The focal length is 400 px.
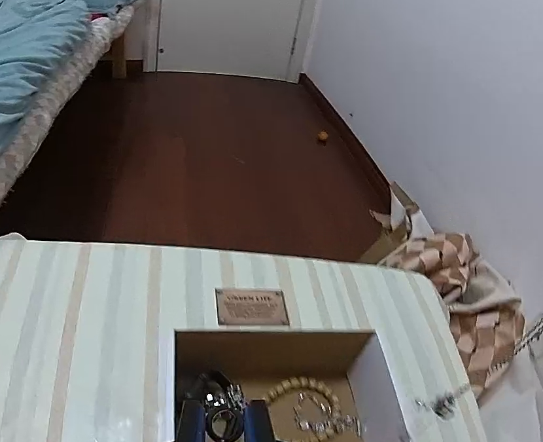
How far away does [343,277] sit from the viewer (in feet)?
1.570

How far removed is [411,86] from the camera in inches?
52.39

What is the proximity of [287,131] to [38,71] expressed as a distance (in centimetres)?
129.1

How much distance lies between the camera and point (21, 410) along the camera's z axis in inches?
10.42

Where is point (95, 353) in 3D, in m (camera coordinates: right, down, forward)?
(-0.162, 0.118, 0.328)

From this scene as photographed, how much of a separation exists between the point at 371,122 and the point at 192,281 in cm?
140.3

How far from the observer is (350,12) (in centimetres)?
175.9

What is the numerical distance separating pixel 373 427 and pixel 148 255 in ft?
0.983

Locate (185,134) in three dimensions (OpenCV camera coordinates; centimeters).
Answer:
(-34.8, -37.1, 163.7)

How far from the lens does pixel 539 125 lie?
788 mm

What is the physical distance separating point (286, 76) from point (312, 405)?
7.734 ft

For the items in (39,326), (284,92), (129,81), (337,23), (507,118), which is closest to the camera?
(39,326)

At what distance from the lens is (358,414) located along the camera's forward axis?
0.333 metres

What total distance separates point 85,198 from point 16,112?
0.648 meters

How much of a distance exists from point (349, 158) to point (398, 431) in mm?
1582

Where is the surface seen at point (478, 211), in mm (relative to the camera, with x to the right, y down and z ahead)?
(571, -51, 1008)

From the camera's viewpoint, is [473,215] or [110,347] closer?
[110,347]

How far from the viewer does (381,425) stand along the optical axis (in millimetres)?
295

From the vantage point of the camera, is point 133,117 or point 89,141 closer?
point 89,141

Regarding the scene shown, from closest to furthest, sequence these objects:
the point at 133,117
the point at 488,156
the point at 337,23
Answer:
the point at 488,156
the point at 133,117
the point at 337,23

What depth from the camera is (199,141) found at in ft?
5.282

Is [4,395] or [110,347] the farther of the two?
[110,347]

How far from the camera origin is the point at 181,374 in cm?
31.3
